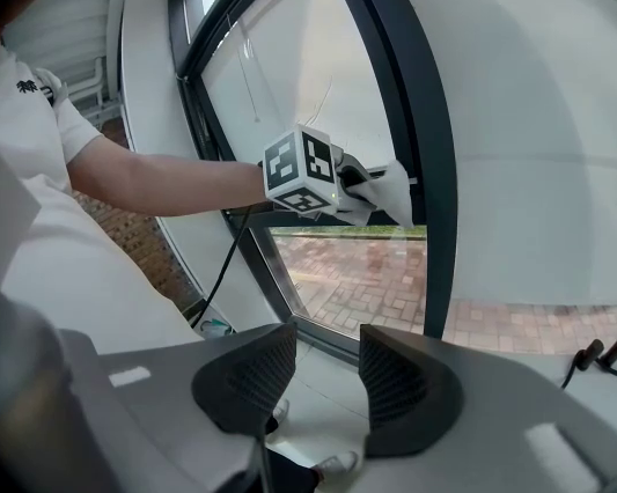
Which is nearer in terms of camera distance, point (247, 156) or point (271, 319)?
point (247, 156)

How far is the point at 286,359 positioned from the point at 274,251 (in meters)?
0.934

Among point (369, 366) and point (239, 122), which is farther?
point (239, 122)

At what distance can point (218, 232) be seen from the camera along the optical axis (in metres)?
0.805

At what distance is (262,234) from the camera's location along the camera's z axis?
94.3 cm

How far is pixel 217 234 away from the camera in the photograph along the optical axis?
0.802 m

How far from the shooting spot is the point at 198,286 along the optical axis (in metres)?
1.514

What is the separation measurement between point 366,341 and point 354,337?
0.880 meters

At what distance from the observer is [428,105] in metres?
0.177

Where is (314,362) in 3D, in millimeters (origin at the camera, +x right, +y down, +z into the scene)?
(20, 673, 909)

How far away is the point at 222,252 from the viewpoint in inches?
32.69

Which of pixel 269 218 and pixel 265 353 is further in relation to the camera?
pixel 269 218

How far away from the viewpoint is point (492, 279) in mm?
287

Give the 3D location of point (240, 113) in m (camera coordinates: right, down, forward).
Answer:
(-0.281, -0.513, 0.573)

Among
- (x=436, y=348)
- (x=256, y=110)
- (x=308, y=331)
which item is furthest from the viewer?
(x=308, y=331)

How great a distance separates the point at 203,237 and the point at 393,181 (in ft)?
2.656

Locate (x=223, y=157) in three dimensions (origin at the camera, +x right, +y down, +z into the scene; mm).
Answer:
(-391, -396, 716)

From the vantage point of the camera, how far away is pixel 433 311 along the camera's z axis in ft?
1.156

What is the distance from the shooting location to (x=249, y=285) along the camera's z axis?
0.942 metres

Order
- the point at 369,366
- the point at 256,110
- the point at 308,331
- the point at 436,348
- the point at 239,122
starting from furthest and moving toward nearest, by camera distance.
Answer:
the point at 308,331, the point at 239,122, the point at 256,110, the point at 369,366, the point at 436,348

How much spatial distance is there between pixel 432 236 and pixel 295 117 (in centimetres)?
50.1

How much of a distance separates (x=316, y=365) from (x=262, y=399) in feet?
3.332

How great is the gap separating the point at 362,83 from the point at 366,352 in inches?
19.71
